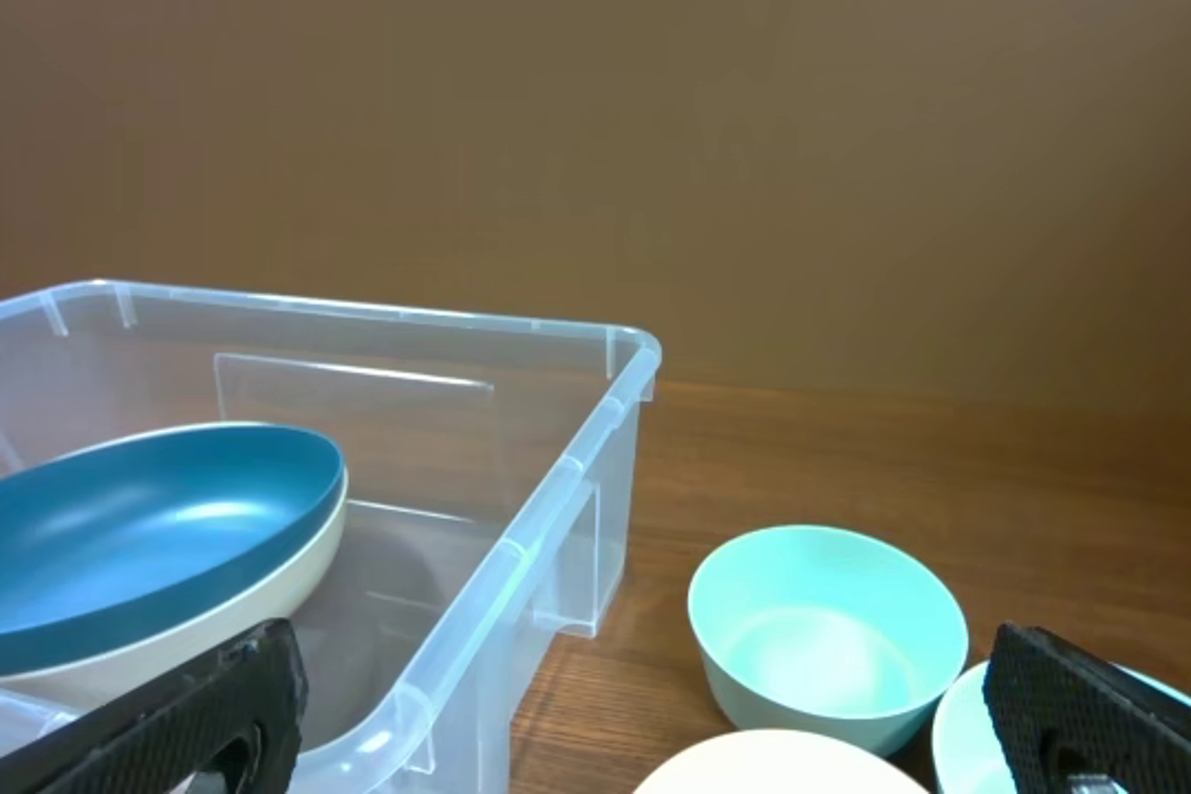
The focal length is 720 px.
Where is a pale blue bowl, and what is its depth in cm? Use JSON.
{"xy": [825, 616], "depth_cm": 36.4}
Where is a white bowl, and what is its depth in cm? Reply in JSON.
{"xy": [84, 682], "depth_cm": 26.1}
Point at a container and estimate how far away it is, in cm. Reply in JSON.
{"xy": [477, 406], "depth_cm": 40.6}
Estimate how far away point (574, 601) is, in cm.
34.8
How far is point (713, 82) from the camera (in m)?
0.535
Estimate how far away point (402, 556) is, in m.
0.410
